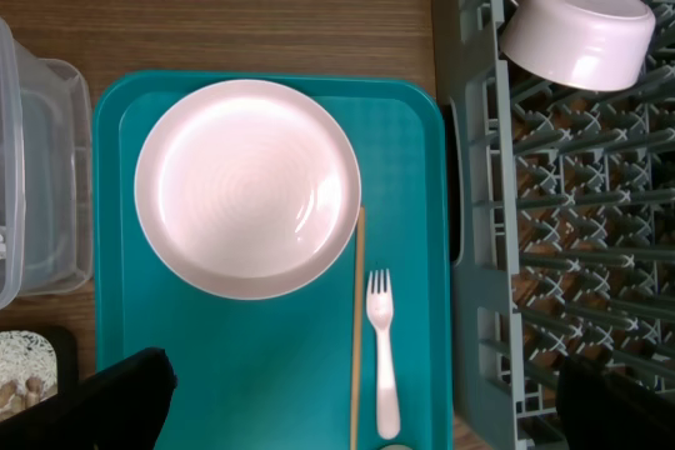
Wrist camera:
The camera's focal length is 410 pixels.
Q1. Which vertical line of a 3x3 composition grid lies closer to the cup at (578, 41): left or right?
A1. right

Q2. Which direction word would guide someone correctly about where the chopstick at (360, 220) is relative to the cup at (578, 41), right or left?
A2. left

Q3. If a level laser beam moves upward across the image from its bottom, which of the chopstick at (360, 220) or the cup at (578, 41) does it cross first?
A3. the chopstick

